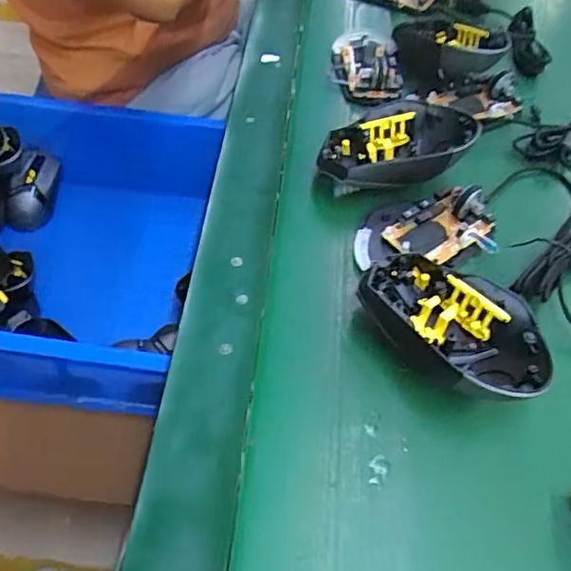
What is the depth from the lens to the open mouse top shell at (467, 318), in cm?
34.6
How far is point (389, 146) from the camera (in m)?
0.411
